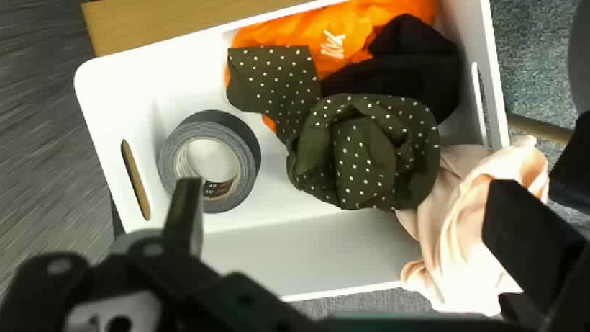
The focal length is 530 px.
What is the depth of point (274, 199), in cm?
68.4
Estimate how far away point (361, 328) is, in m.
0.092
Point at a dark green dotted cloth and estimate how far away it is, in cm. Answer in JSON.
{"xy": [367, 149], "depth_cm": 55.0}
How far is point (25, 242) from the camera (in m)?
0.856
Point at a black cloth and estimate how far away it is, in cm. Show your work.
Pixel: (409, 70)
Endpoints: (389, 94), (409, 14)
Apparent size = √((409 − 389)² + (94 − 14)²) = 82 px
Real size ≈ 8.3 cm
Depth = focal length × real size / apparent size = 530 × 8.3 / 82 = 53.6 cm
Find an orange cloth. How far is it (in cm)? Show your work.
Pixel: (338, 24)
Endpoints: (331, 5), (345, 64)
Apparent size = √((345 − 331)² + (64 − 5)²) = 61 px
Real size ≈ 6.7 cm
Depth = focal length × real size / apparent size = 530 × 6.7 / 61 = 58.2 cm
